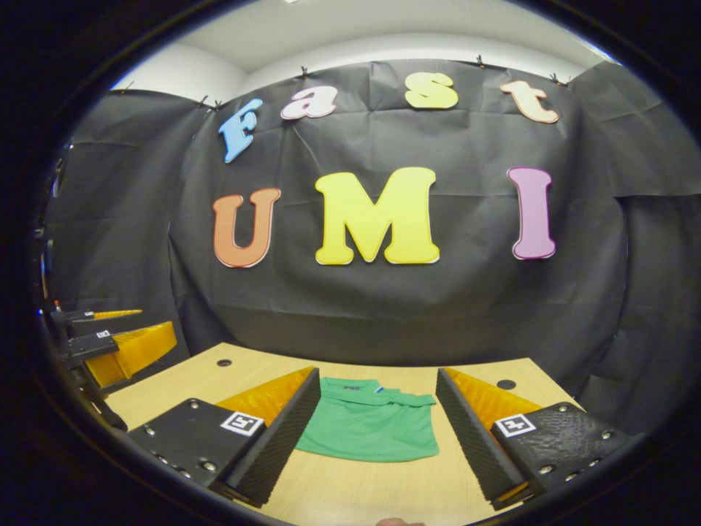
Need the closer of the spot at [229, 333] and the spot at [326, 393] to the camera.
the spot at [326, 393]
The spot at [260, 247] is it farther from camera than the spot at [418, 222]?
yes
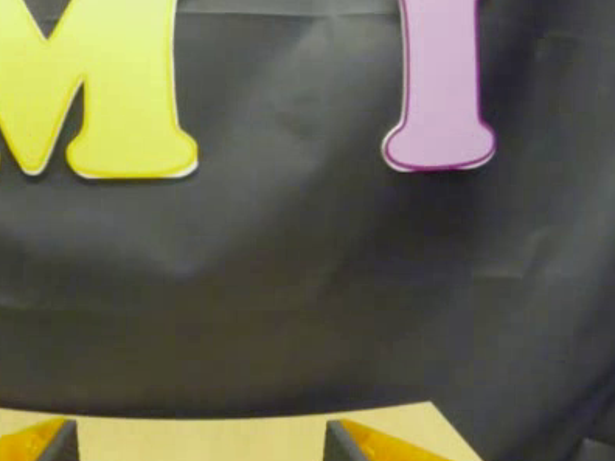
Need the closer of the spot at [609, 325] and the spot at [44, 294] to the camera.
the spot at [44, 294]
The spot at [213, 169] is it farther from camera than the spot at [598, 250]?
no
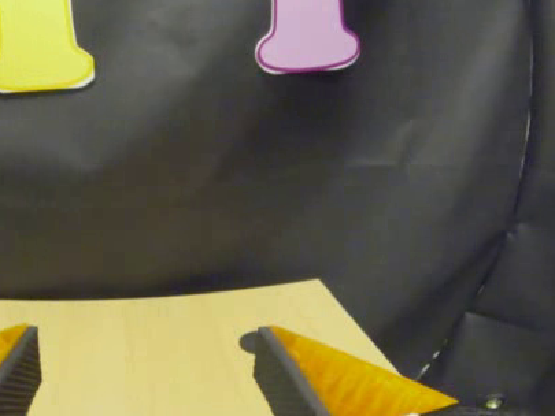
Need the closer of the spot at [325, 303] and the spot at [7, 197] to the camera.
the spot at [7, 197]
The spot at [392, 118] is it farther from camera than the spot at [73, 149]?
yes
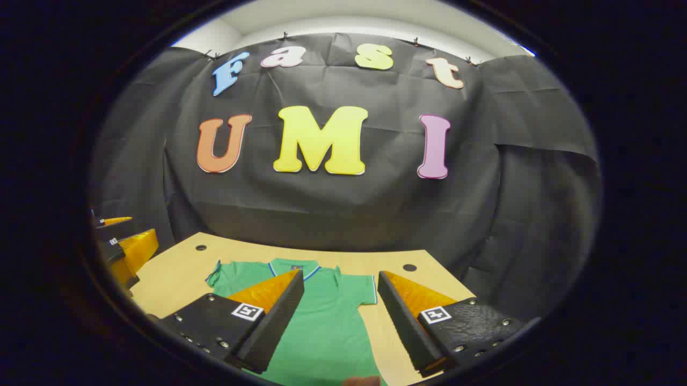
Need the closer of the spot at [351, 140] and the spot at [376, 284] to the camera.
the spot at [376, 284]
